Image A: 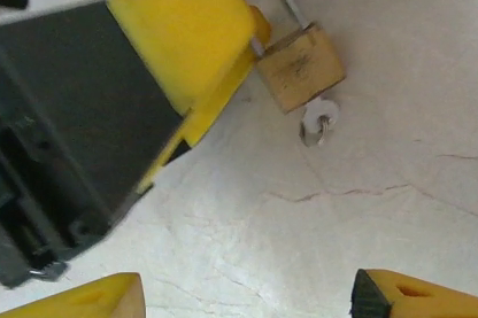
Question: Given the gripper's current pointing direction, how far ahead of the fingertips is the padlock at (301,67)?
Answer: 110mm

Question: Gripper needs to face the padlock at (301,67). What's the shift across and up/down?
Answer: right: 23mm, up: 12mm

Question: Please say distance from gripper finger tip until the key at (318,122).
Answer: 115mm

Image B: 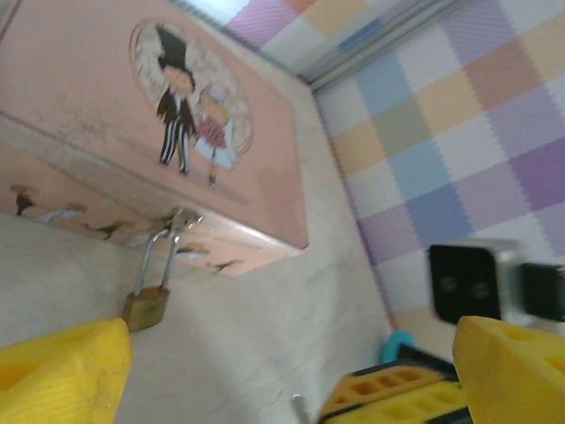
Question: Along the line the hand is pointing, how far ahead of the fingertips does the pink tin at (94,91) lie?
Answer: 141mm

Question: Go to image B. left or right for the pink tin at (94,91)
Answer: left

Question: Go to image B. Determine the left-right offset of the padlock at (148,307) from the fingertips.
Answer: left: 95mm

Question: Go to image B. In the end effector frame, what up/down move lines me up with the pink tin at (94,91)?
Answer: up: 36mm

